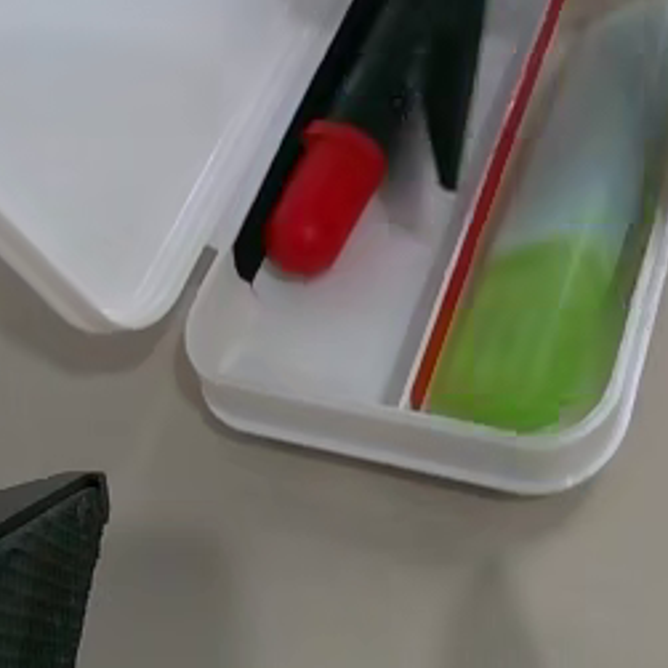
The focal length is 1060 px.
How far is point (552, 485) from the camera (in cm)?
19.8
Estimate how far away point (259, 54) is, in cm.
24.0
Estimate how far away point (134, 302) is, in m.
0.204
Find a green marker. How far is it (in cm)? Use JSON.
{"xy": [562, 254], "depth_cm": 21.0}
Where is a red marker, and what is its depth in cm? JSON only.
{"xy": [331, 198], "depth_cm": 22.8}
